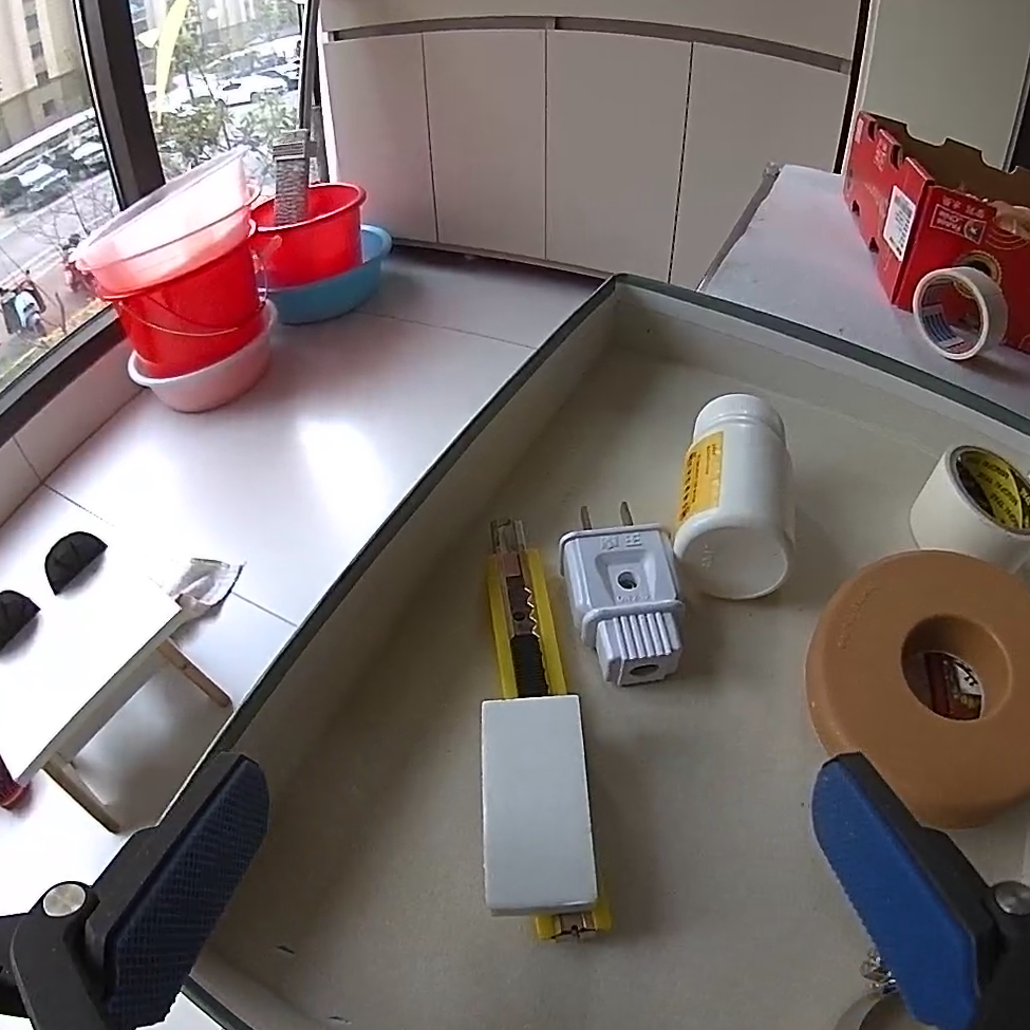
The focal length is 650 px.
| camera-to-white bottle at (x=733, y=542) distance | 16.9 cm. |
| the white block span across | 2.2 cm. |
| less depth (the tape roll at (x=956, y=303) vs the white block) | The white block. |
